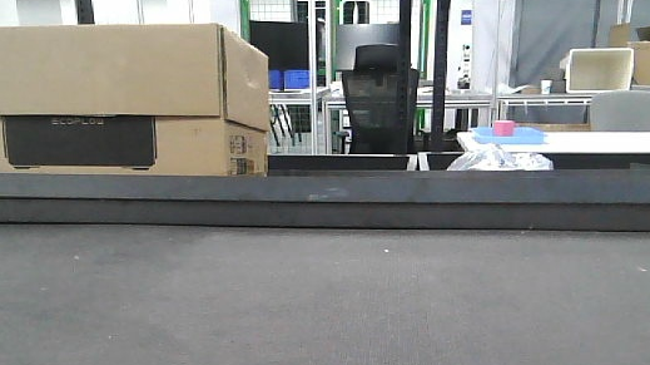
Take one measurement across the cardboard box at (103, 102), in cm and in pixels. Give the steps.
Actual size ≈ 22.5 cm
Edge pixels: (103, 25), (103, 172)
Size in the image = 172 - 25 = 147 px
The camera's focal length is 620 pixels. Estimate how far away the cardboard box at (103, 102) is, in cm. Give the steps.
Depth = focal length * actual size / size in the image = 620 * 22.5 / 147 = 94.9 cm
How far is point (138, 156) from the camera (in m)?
1.005
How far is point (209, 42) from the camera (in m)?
0.916
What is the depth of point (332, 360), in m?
0.535
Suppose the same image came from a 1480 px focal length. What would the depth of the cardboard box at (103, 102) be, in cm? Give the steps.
Depth = focal length * actual size / size in the image = 1480 * 22.5 / 147 = 226.5 cm
